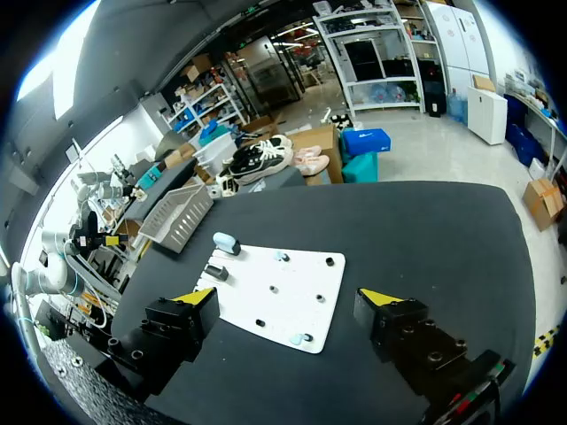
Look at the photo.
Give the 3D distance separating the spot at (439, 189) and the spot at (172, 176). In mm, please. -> 1712
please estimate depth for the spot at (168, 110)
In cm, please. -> 371.0
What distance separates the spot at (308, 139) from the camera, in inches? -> 47.3
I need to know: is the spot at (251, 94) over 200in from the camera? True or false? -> False.
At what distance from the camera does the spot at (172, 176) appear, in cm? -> 135.3
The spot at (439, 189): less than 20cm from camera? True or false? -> False.
